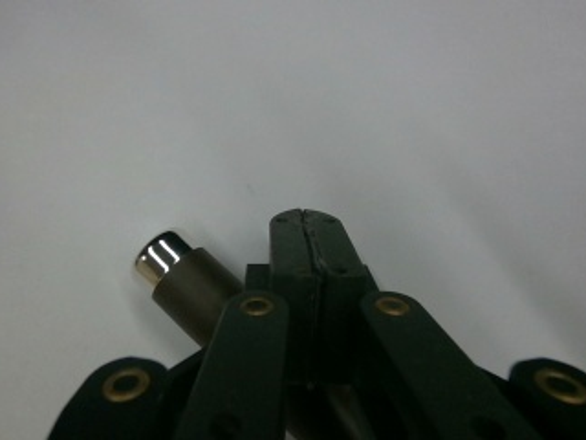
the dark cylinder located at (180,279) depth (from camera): 0.088 m
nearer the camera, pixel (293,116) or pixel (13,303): pixel (13,303)
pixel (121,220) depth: 0.123 m
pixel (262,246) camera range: 0.122 m
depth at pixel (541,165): 0.140 m
